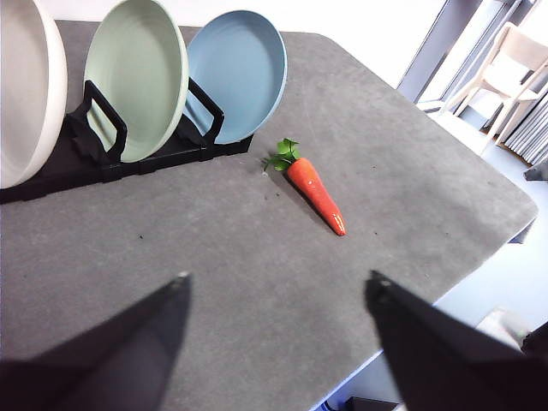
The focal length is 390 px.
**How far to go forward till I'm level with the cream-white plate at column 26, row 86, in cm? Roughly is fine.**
approximately 32 centimetres

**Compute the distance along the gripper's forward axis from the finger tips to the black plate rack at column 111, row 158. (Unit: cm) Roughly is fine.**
approximately 36 centimetres

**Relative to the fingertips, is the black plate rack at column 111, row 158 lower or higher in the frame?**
higher

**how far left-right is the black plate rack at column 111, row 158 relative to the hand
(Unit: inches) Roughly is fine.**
8 inches to the left

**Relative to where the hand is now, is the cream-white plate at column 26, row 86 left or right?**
left

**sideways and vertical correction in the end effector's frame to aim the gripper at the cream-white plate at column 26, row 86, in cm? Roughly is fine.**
27 centimetres to the left, 5 centimetres up

